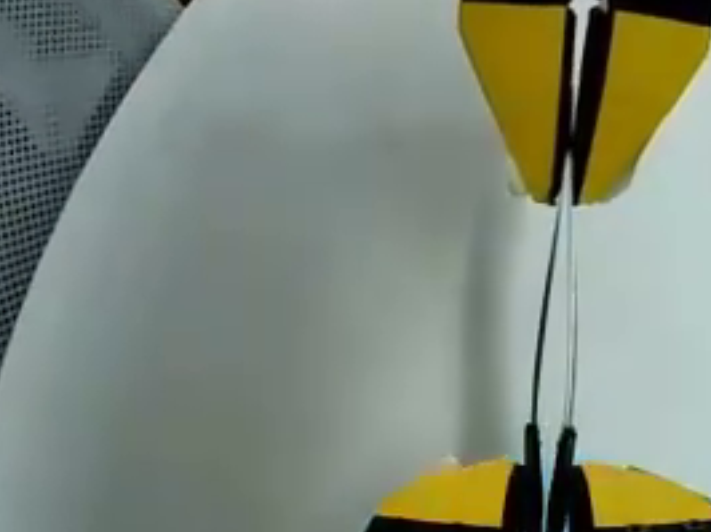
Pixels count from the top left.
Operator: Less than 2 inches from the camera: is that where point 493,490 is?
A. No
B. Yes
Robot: A. No
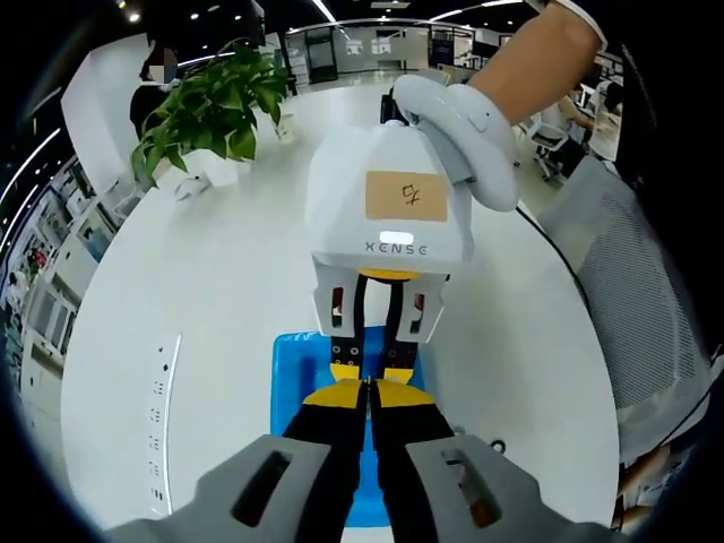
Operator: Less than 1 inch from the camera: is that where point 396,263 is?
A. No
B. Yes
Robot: A. No
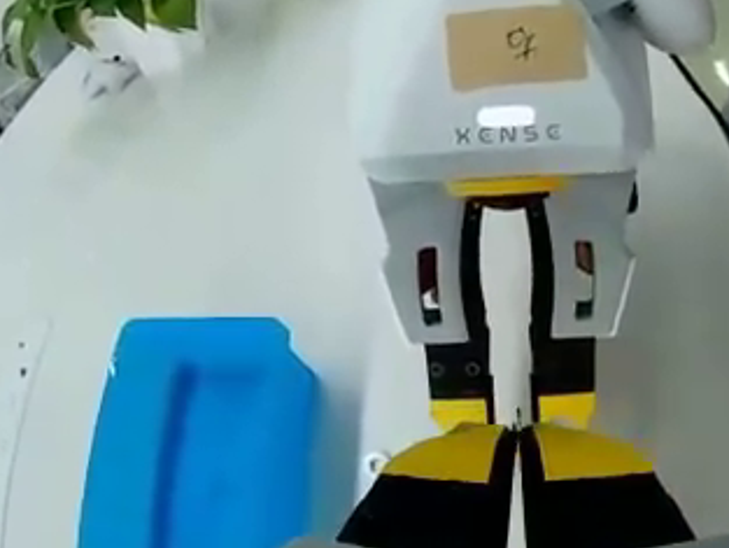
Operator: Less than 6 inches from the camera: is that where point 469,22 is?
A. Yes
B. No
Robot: A. Yes
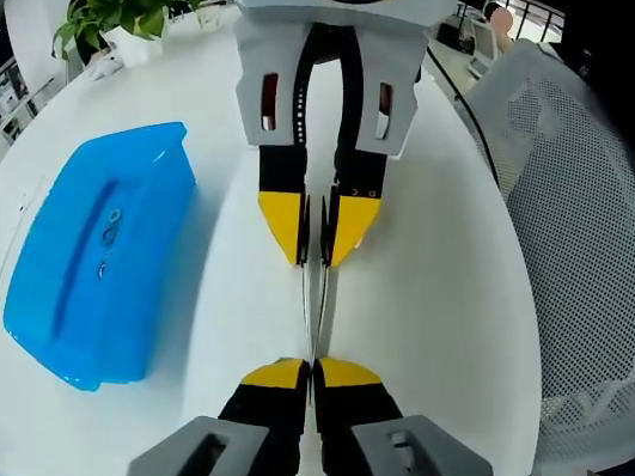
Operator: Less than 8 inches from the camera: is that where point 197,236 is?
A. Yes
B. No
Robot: A. Yes
